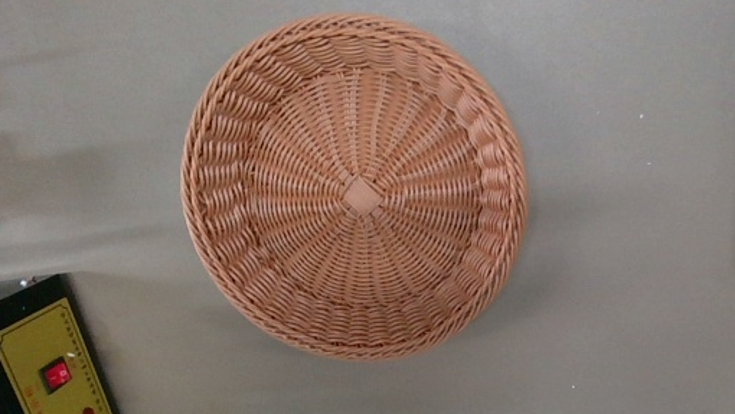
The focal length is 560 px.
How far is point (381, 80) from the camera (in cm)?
47.7
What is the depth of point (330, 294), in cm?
54.2
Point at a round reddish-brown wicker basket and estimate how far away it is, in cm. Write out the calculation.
Pixel: (353, 176)
Endpoints: (182, 187), (525, 187)
Size in pixels = 525 - 182 = 343 px
Actual size ≈ 28.8 cm
Distance = focal length × actual size / size in pixels = 560 × 28.8 / 343 = 47.0 cm
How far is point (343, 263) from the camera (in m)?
0.528
